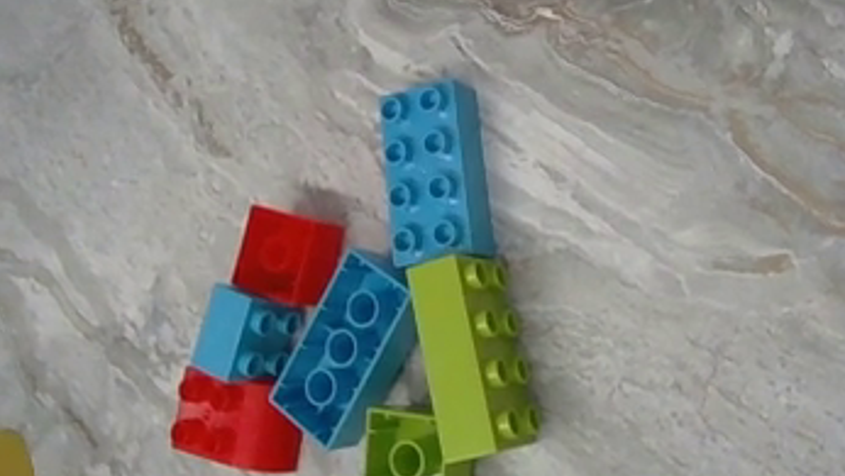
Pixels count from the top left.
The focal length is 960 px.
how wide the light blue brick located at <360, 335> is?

38 mm

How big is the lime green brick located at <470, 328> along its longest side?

62 mm

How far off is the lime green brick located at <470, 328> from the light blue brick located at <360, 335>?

50 mm

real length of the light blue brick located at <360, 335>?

66 mm

